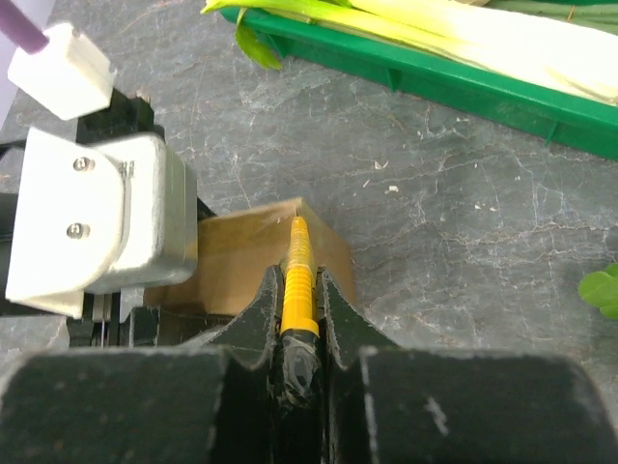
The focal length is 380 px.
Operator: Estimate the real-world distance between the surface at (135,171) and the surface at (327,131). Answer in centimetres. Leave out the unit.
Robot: 25.5
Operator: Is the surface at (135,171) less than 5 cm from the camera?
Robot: No.
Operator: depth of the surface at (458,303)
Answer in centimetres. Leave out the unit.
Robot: 26.3
